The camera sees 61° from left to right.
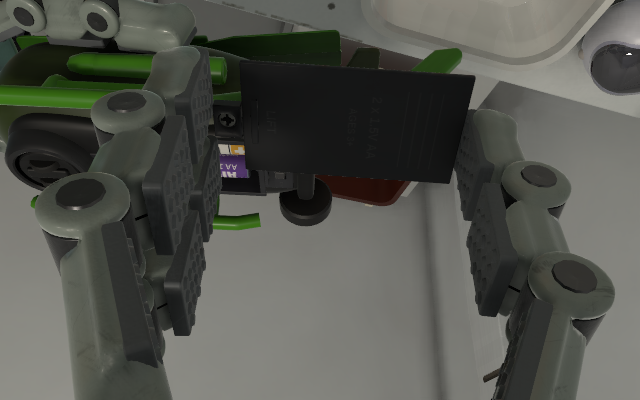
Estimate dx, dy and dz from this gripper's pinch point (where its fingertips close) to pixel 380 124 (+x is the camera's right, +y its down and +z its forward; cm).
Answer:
(1.2, -0.5, 0.1)

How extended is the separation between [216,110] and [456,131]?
65mm

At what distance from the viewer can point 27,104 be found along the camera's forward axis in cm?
18.3

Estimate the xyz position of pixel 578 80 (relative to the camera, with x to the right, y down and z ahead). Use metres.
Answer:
(0.195, -0.090, 0.409)

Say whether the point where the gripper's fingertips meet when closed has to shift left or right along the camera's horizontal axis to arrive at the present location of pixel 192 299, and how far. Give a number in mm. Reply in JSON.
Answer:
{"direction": "left", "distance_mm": 34}

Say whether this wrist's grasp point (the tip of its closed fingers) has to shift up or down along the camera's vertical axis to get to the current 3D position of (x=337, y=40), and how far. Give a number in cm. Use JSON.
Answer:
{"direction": "up", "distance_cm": 5.7}

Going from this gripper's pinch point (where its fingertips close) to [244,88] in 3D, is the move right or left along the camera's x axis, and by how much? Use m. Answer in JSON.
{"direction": "left", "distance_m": 0.024}

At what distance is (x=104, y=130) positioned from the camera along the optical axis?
0.11 metres

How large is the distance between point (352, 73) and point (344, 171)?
1.23 inches

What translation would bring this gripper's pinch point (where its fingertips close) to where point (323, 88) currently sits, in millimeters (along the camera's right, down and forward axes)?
(-4, -14, -5)

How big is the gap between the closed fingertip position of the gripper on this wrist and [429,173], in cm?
3.0

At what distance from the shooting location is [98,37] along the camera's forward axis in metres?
0.21

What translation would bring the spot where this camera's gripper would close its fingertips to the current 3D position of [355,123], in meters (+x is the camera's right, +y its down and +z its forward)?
(0.005, -0.006, 0.001)

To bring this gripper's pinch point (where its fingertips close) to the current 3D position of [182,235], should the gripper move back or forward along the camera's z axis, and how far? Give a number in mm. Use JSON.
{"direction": "back", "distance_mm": 23}

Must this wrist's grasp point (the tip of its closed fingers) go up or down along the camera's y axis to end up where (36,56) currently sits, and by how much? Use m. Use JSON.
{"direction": "up", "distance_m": 0.040}

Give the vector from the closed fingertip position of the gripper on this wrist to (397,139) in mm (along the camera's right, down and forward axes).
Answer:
(17, -2, 4)

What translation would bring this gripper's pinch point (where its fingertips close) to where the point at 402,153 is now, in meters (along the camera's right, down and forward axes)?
(0.019, 0.002, 0.007)

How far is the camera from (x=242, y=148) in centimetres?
21.1

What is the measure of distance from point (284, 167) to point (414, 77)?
4.6 centimetres

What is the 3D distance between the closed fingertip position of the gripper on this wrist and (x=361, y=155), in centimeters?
1.1
